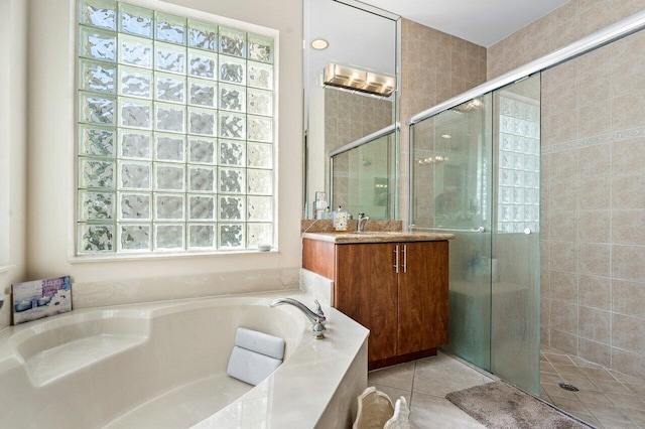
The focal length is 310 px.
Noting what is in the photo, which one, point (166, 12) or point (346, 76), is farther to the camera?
point (346, 76)

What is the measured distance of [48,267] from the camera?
1.68m

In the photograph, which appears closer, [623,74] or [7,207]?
[7,207]

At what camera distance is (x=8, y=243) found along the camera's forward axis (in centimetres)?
149

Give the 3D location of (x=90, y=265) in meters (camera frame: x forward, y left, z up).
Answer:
(1.76, 1.31, -0.29)

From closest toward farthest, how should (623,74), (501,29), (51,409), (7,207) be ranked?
(51,409) < (7,207) < (623,74) < (501,29)

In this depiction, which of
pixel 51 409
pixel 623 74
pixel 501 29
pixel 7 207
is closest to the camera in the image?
pixel 51 409

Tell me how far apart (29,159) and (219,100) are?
3.52 ft

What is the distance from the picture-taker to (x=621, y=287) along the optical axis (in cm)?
217

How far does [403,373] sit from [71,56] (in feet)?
8.88

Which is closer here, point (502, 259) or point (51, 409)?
point (51, 409)

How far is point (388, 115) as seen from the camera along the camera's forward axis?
2.73 meters

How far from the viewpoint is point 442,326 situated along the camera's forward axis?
2.19 metres

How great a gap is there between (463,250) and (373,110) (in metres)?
1.35

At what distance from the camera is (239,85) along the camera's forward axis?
2176 millimetres

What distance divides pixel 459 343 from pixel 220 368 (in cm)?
167

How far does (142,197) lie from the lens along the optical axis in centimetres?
192

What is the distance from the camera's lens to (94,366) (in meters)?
1.33

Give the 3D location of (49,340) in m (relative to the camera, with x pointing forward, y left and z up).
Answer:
(1.46, 1.27, -0.59)

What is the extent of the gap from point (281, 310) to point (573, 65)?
2903 millimetres

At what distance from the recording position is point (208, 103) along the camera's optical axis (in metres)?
2.09

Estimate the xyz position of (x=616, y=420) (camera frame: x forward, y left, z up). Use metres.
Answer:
(1.58, -1.49, -1.04)

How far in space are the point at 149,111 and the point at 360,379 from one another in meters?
1.91
